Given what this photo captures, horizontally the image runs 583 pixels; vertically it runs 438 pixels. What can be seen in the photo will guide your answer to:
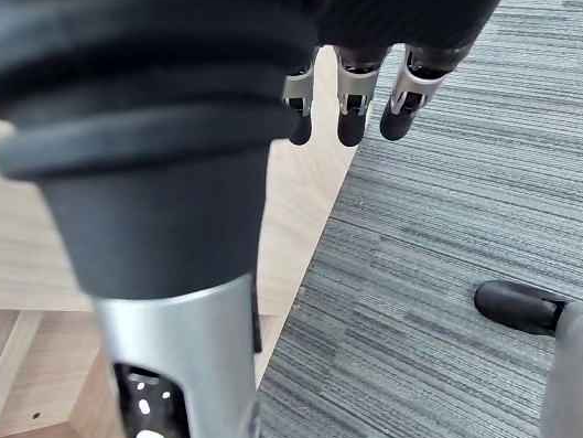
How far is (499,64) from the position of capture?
608 millimetres

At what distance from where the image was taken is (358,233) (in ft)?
2.10

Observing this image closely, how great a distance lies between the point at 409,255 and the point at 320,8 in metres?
0.58

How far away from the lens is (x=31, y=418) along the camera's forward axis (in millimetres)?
613

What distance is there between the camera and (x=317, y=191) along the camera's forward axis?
1.928 feet

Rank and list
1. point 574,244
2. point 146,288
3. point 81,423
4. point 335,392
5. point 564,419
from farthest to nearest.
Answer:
point 81,423
point 335,392
point 574,244
point 564,419
point 146,288

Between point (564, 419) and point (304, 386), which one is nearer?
point (564, 419)

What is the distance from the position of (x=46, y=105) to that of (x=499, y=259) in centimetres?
62.1

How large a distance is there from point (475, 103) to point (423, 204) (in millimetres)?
216

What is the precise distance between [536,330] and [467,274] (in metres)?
0.12

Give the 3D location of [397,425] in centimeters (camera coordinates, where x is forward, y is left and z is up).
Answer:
(53.2, -17.2, -33.6)

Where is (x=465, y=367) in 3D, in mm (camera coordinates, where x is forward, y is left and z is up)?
(516, -276, -236)

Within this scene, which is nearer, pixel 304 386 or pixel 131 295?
pixel 131 295

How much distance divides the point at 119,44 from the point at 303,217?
53.4cm

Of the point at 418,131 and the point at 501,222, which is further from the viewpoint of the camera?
the point at 418,131

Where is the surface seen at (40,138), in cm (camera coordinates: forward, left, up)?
(4.4, 3.3, 1.1)

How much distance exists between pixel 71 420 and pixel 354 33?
890mm

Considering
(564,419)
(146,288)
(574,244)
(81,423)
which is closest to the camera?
(146,288)

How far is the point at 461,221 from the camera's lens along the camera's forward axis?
57.0 centimetres

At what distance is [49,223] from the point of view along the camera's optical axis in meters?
0.22

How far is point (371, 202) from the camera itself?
2.111 ft

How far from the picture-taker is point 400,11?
0.233ft

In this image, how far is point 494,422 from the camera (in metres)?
0.48
